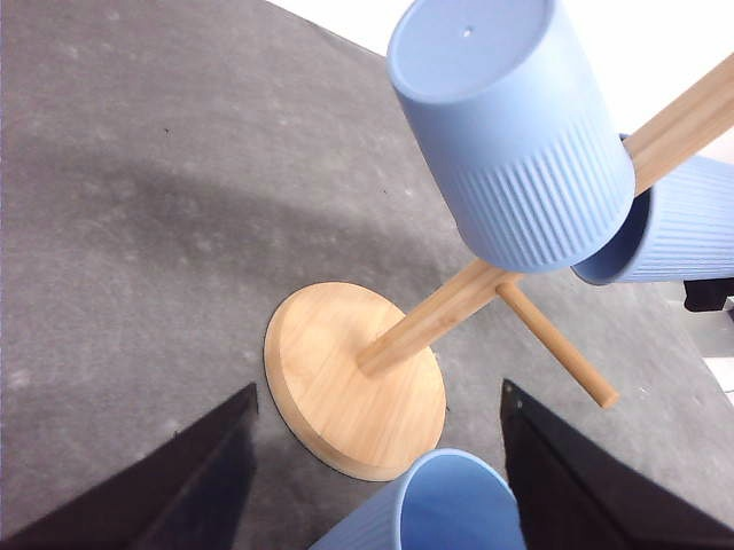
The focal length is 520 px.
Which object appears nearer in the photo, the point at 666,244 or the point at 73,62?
the point at 666,244

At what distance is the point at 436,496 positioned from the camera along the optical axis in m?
0.267

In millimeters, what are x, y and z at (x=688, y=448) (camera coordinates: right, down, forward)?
(371, 212, 634)

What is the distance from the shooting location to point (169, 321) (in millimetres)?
322

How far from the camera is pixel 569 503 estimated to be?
0.289 ft

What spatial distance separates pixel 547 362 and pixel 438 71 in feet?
1.461

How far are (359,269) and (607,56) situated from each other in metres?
0.729

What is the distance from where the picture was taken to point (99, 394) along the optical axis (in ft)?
0.899

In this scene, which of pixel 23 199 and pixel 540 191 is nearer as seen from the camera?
pixel 540 191

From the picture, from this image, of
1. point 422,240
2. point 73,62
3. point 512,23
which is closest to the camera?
point 512,23

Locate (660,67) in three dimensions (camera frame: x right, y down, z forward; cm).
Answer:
(52.5, -39.2, 98.9)

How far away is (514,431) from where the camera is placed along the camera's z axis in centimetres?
11.2

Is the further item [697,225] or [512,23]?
[697,225]

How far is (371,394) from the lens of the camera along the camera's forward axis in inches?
14.45

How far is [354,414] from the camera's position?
1.145 feet

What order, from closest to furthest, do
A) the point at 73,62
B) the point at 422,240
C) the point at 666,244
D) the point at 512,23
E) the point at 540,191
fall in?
the point at 512,23
the point at 540,191
the point at 666,244
the point at 73,62
the point at 422,240

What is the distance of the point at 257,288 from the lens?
1.240 feet

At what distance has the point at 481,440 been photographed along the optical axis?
0.426m

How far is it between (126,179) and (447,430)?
30.0 cm

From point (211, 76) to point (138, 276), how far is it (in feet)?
0.822

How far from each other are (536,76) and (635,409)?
1.825 ft

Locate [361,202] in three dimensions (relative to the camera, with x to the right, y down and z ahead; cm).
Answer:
(-2.0, -7.2, 52.3)

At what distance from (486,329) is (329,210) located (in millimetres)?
198
